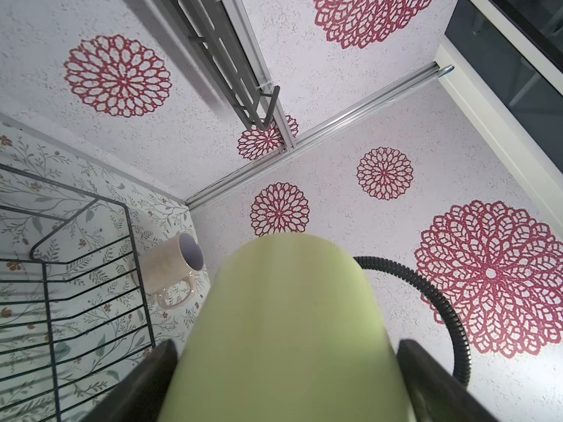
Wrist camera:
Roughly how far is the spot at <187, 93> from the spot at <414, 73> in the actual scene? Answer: 0.695 m
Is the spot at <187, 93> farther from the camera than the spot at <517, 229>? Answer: no
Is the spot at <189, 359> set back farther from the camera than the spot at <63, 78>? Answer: no
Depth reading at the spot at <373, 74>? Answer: 0.737 m
